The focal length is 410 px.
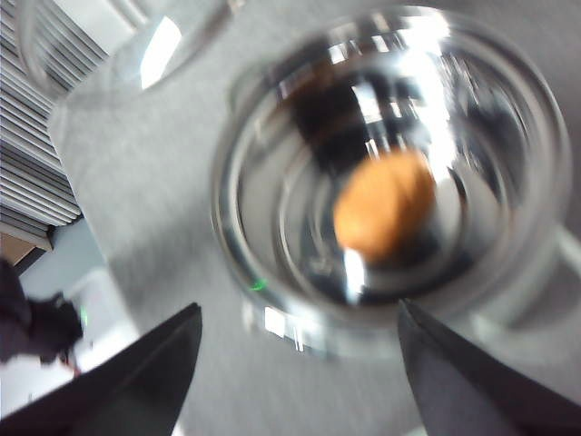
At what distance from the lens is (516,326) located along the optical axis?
32.8 centimetres

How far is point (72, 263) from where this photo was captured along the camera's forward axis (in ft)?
5.146

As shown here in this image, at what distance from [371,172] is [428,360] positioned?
0.220 meters

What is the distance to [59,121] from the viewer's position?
2.109 ft

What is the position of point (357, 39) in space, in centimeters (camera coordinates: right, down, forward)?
(4.5, -13.7, 31.8)

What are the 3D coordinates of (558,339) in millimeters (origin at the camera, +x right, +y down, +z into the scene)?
(199, 94, 316)

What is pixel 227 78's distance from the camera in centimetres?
54.7

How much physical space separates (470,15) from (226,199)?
1.133ft

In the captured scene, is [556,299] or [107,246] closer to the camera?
[556,299]

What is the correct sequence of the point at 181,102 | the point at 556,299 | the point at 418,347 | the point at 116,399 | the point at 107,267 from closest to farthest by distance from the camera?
the point at 116,399
the point at 418,347
the point at 556,299
the point at 107,267
the point at 181,102

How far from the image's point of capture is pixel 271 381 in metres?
0.381

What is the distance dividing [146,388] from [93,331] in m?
0.446

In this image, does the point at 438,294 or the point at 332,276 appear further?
the point at 332,276

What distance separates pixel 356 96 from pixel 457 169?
10.7cm

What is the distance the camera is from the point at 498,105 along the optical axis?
11.09 inches

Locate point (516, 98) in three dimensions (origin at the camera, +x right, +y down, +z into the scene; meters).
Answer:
(0.139, -0.076, 0.264)

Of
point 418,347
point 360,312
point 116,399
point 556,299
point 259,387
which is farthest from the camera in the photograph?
point 259,387

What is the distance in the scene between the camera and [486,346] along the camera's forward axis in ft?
1.085

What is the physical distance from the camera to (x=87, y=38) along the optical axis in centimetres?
128.9

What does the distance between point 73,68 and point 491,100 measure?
1.381 meters

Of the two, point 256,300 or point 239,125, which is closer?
point 256,300

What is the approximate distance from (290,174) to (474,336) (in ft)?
0.720

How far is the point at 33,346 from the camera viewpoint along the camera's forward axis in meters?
0.435
